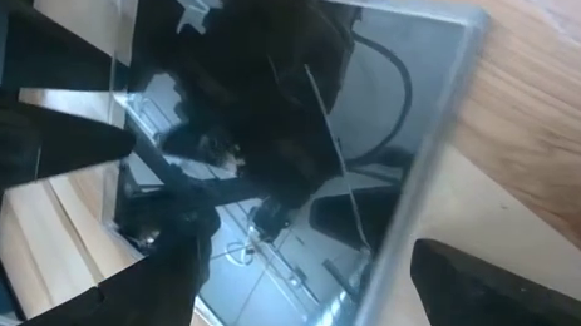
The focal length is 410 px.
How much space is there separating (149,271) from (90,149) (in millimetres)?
97

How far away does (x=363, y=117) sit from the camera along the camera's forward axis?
0.368 feet

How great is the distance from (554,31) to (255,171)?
89 millimetres

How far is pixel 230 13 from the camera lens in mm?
139

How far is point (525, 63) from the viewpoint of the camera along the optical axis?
0.090 m

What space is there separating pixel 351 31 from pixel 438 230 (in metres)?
0.057

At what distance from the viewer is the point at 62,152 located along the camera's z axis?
0.480 feet

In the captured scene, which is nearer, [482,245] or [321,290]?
[482,245]

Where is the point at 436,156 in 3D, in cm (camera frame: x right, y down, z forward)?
(3.6, -0.2, 10.2)

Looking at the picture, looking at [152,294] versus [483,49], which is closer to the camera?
[152,294]

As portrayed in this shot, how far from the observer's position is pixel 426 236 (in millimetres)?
105

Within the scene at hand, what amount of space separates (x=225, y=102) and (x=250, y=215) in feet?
0.135

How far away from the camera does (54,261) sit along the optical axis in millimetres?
252

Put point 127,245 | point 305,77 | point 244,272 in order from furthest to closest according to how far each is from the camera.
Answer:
point 127,245 > point 244,272 > point 305,77

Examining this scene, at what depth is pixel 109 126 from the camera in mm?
163

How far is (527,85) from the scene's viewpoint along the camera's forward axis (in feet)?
0.294

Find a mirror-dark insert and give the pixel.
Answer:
[282, 179]

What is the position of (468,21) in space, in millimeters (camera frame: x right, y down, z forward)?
(40, -32, 96)
